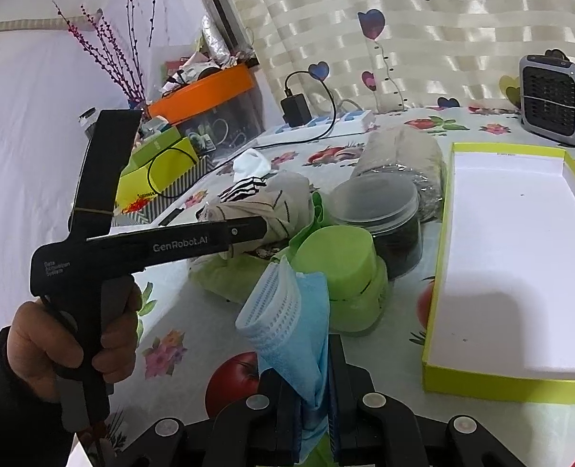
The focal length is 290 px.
Out of the folded blue face mask near column 294, row 322 and the surface at column 275, row 75, closest to the camera is the folded blue face mask near column 294, row 322.
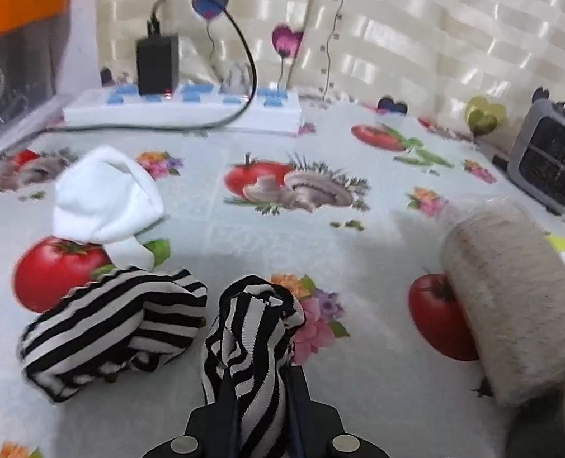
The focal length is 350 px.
Out of the black-and-white striped sock roll near column 252, row 350 and the white sock ball near column 107, row 202, closest to the camera is the black-and-white striped sock roll.
